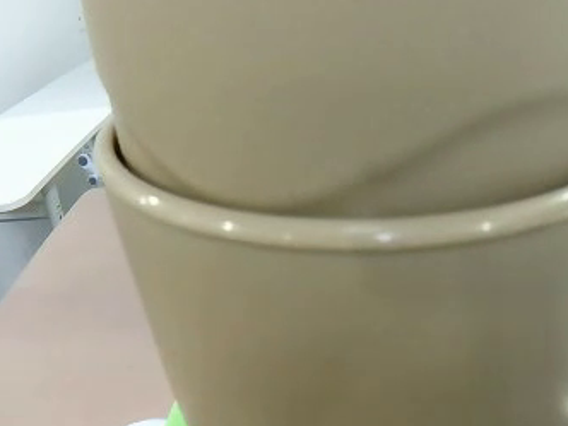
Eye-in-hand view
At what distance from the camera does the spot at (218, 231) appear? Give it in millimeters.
68 mm

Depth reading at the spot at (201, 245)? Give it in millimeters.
70 mm

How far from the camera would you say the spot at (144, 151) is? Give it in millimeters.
74 mm

